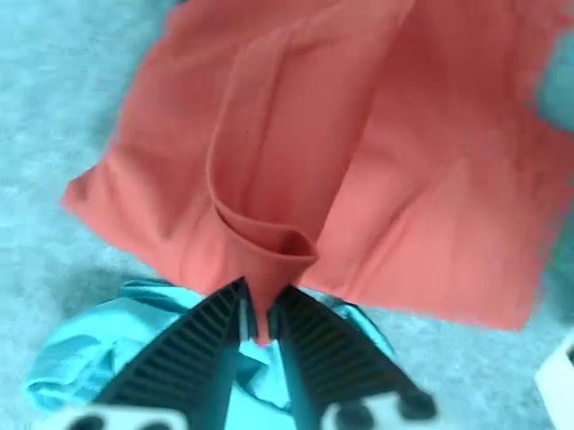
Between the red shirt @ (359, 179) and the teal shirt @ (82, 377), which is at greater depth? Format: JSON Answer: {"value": "teal shirt"}
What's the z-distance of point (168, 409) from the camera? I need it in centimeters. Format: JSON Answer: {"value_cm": 7.8}
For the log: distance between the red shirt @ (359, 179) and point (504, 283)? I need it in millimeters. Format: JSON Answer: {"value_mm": 99}
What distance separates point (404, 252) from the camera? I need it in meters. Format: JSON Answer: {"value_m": 0.202}
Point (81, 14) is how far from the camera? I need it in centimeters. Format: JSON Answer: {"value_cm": 21.2}
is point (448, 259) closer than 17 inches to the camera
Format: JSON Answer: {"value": true}
